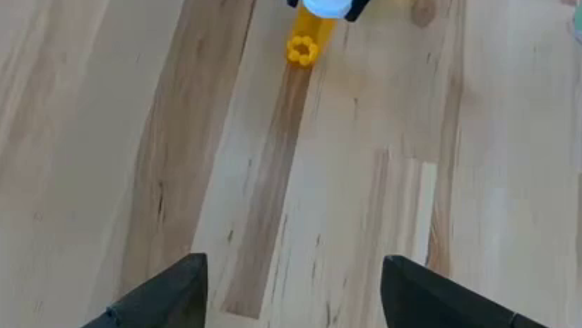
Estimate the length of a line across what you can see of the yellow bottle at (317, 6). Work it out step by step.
Actual span ≈ 2.2 cm
Opposite edges: (302, 2), (344, 15)
Span in pixels = √((344 − 302)² + (15 − 2)²) = 44 px
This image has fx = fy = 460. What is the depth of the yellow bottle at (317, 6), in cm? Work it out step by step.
Distance from the camera = focal length × actual span / span in pixels = 460 × 2.2 / 44 = 23.0 cm
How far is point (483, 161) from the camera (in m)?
0.282
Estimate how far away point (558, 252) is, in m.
0.274
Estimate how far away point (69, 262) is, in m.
0.238
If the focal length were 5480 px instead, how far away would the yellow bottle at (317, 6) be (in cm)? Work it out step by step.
Distance from the camera = focal length × actual span / span in pixels = 5480 × 2.2 / 44 = 274.0 cm
